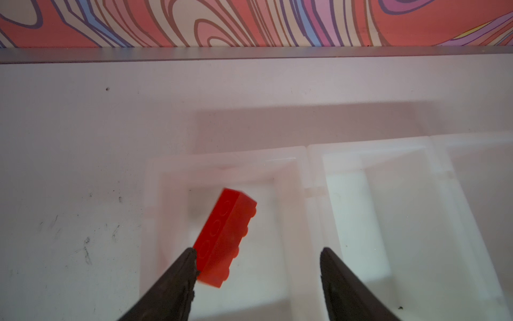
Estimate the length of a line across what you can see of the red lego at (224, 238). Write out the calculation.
Actual size ~ 3.0 cm
Edge pixels: (202, 228), (238, 244)
Size in the image = sqrt((238 - 202)**2 + (244 - 228)**2) = 39 px
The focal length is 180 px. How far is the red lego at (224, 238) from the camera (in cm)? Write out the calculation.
Distance = focal length * actual size / size in the image = 180 * 3.0 / 39 = 13.8 cm
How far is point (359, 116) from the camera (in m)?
0.258
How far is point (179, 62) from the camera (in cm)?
24.2
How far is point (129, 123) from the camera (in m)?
0.211
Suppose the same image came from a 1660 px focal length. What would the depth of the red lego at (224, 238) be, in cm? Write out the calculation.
Distance = focal length * actual size / size in the image = 1660 * 3.0 / 39 = 127.7 cm
